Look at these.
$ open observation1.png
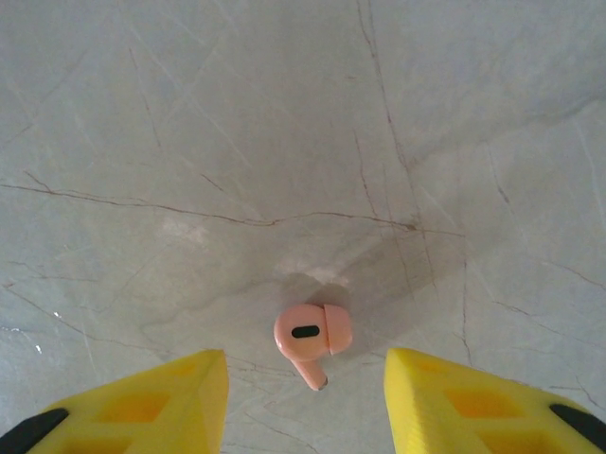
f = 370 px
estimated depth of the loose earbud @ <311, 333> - 104 mm
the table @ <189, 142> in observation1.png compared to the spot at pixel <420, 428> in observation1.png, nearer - the spot at pixel <420, 428> in observation1.png
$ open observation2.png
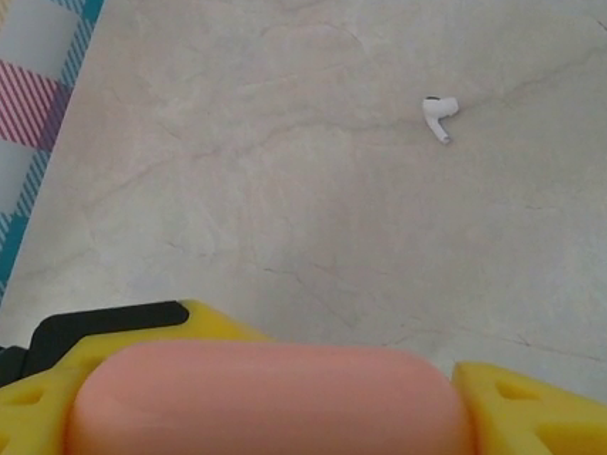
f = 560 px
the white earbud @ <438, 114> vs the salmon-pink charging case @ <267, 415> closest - the salmon-pink charging case
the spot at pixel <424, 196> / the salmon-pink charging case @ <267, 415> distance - 324 mm
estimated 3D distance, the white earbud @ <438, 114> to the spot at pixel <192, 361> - 331 mm
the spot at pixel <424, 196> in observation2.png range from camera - 383 mm
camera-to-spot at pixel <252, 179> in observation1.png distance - 94 mm
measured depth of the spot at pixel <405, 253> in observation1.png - 100 mm
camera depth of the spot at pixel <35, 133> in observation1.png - 92 mm
